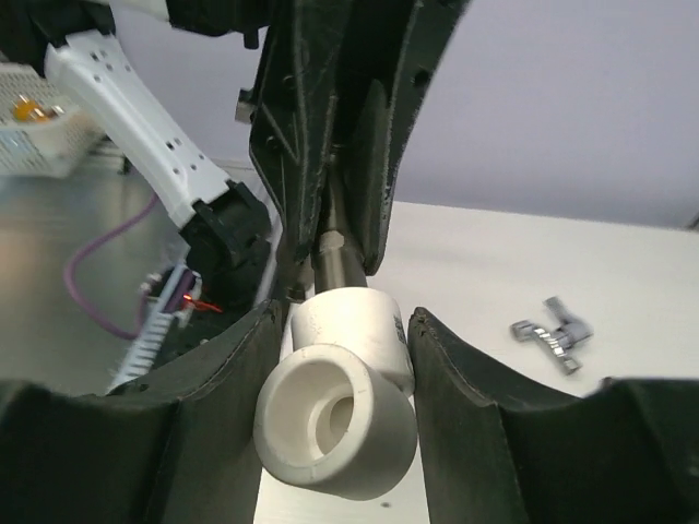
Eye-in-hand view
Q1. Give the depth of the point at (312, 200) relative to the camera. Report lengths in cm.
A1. It's about 15.8 cm away.

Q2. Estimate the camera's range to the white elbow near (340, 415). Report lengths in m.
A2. It's roughly 0.112 m from the lens.

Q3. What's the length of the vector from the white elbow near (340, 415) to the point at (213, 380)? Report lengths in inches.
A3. About 1.7 in apart.

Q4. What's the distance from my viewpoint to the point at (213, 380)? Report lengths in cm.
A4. Somewhere near 8.0 cm.

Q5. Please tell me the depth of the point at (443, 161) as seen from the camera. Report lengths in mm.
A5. Depth: 737 mm.

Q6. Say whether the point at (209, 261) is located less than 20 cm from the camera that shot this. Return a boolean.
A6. False

